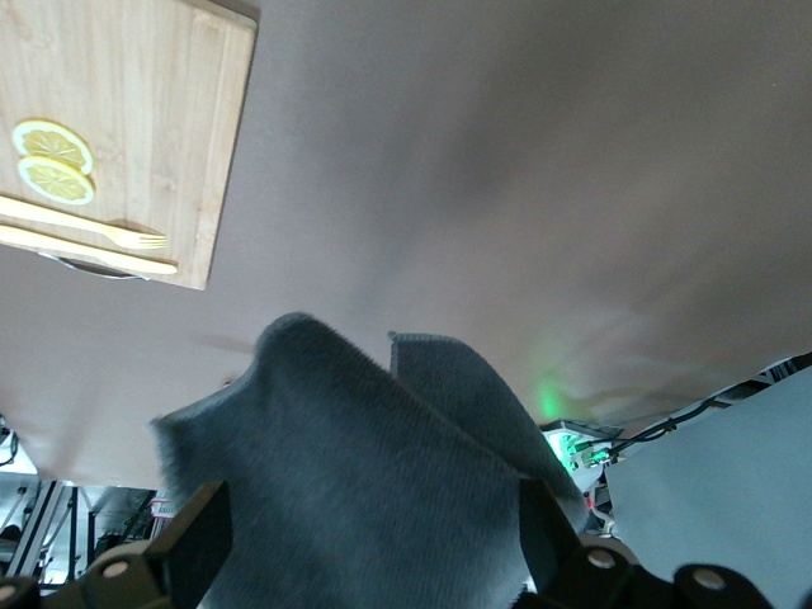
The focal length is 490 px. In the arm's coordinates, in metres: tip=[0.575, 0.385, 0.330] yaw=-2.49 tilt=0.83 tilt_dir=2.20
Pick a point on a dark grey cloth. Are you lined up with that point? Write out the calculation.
Dark grey cloth: at (371, 504)
Going straight down, the gripper lands at: (397, 23)
Offset right in the picture: about -0.003 m
Offset up in the picture: about -0.018 m
Picture right, in the arm's axes = (cos(yaw), sin(yaw)) = (cos(-2.49), sin(-2.49)) = (-0.795, -0.606)
Picture up, in the arm's axes = (-sin(yaw), cos(yaw)) = (0.606, -0.795)
Move = offset right * picture right + offset up * picture up = -0.003 * (-0.795, -0.606) + (-0.018) * (0.606, -0.795) = (-0.009, 0.016) m
Goal = tip + move = (0.575, 0.385) + (-0.009, 0.016) = (0.566, 0.401) m
Length of the move = sqrt((-0.009)^2 + 0.016^2) = 0.018 m
Lined up (within 0.02 m)? 0.018 < 0.02, so yes
